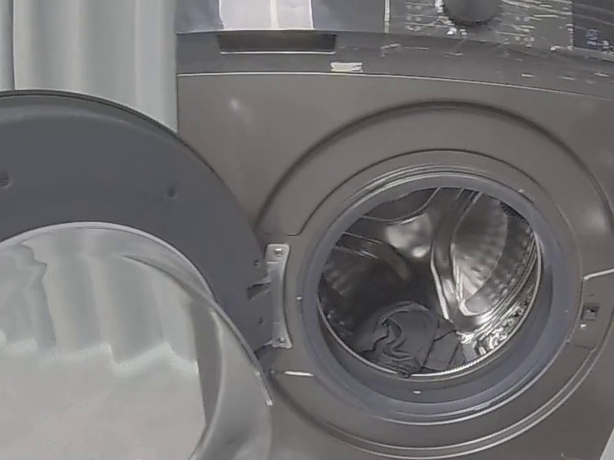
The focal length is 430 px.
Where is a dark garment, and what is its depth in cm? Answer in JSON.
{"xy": [405, 339], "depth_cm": 62.2}
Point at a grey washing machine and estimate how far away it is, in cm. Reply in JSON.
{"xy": [455, 153], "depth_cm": 44.1}
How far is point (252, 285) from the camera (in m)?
0.44
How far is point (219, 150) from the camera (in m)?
0.44
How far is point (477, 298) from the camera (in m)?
0.81
